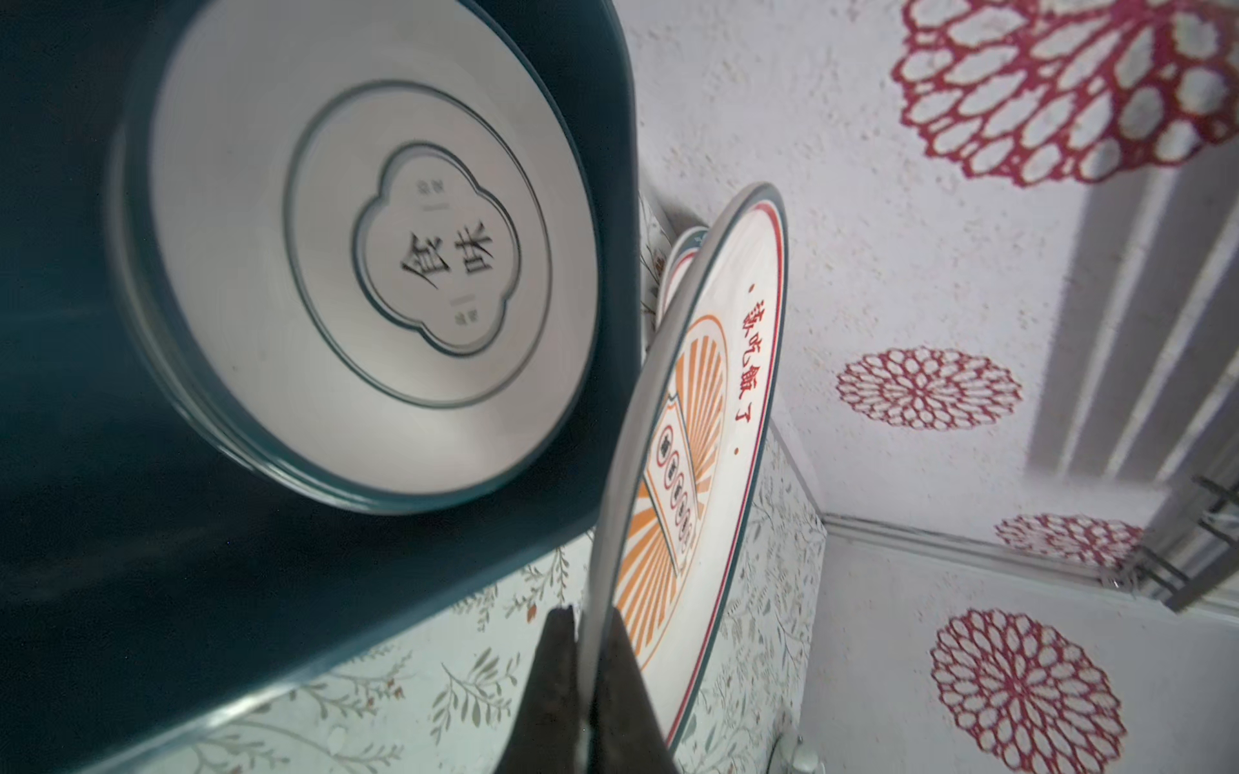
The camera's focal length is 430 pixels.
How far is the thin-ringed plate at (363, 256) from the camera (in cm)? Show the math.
Physical span ≈ 17.4 cm
Edges: (121, 256), (596, 256)
Apparent span = 596 - 121 = 475 px
Distance = focal length * physical span / apparent span = 430 * 17.4 / 475 = 15.8 cm
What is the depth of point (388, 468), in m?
0.15
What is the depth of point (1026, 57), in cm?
24.6
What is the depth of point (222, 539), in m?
0.15
